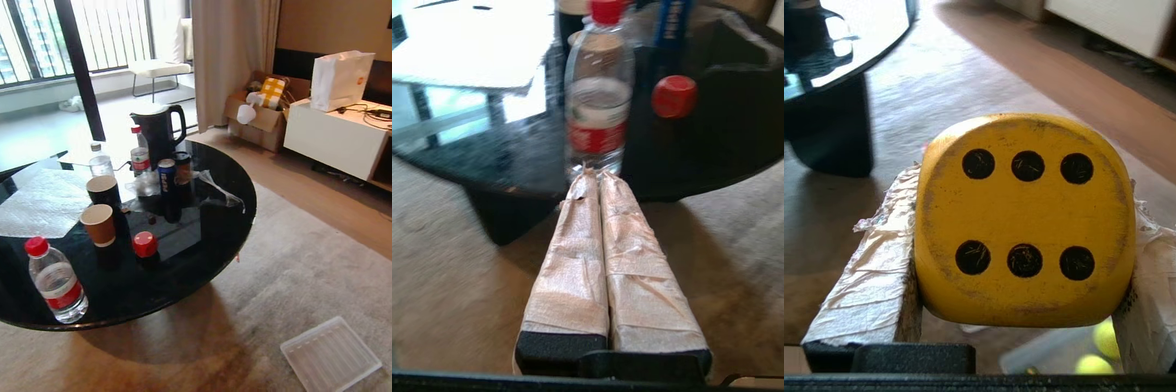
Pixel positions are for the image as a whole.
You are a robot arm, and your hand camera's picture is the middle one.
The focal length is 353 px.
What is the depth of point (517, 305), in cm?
80.9
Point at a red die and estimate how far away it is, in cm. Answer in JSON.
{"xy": [674, 97], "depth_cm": 52.8}
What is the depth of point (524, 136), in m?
0.52
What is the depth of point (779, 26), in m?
1.62
